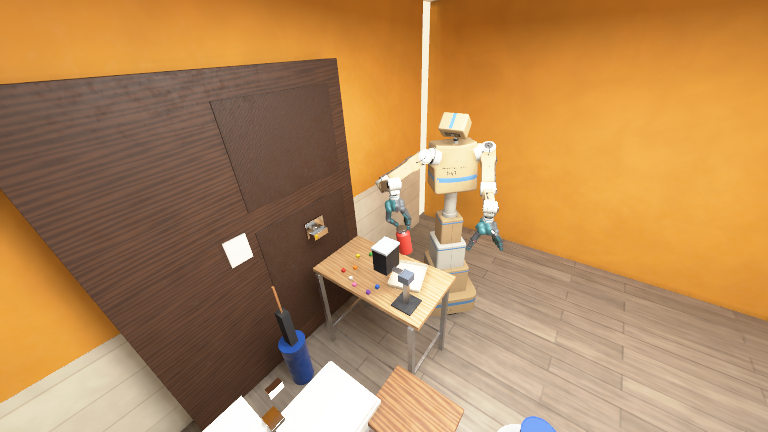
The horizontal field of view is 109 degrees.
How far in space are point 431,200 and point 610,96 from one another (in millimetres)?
2189

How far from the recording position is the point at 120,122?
113.1cm

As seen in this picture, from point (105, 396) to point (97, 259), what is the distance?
34.16 inches

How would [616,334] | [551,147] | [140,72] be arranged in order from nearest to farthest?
[140,72], [616,334], [551,147]

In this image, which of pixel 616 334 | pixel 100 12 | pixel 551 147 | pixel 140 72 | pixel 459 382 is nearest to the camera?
pixel 100 12

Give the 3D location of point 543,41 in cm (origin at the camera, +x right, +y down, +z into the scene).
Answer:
(141.1, -154.3, 246.7)

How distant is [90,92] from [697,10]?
3.48 meters

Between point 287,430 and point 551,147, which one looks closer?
point 287,430

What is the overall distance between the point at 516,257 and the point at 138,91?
3452mm

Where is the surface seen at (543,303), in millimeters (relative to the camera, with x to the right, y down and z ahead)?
(1523, 835, 2664)

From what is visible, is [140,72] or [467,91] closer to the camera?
[140,72]

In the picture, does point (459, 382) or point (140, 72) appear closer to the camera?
point (140, 72)

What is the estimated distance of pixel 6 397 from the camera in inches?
46.95

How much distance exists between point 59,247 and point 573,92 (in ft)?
11.50

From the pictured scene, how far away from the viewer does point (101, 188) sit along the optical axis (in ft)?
3.74

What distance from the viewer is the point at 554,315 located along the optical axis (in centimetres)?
254.2

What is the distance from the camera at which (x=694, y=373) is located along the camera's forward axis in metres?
2.05

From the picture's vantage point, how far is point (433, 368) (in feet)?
7.15

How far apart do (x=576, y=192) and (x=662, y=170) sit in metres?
0.64

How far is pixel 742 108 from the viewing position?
197.3 centimetres

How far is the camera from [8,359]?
1.17 m

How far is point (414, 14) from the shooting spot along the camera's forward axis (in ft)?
8.69

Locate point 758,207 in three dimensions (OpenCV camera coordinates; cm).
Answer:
(286.3, -6.5, 213.3)
